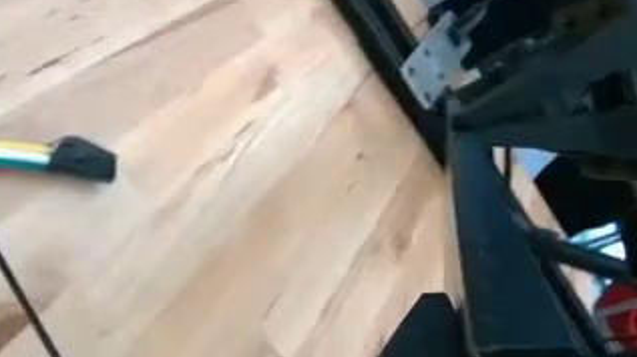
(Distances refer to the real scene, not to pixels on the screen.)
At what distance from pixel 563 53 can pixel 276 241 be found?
276 millimetres

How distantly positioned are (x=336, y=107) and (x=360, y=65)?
0.08 meters

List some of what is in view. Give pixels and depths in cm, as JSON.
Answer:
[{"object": "thin dark ziptie", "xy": [25, 295], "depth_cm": 32.8}]

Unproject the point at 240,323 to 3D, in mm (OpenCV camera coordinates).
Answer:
(-48, 92, 415)

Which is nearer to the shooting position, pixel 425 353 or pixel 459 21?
pixel 425 353

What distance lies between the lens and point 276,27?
1.819ft

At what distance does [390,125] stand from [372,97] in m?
0.03

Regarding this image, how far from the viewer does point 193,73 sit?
46.6 cm

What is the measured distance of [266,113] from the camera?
1.663 feet

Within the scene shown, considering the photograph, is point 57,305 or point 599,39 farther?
point 57,305

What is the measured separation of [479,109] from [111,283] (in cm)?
22.7

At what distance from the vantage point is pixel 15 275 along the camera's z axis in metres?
0.33

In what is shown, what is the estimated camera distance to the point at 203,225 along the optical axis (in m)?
0.42

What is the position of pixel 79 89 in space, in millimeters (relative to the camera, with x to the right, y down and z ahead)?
(-134, -50, 394)

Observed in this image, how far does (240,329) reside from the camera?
414 millimetres

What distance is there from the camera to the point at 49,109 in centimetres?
37.5

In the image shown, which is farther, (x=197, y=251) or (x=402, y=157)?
(x=402, y=157)

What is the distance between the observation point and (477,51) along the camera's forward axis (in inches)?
30.61
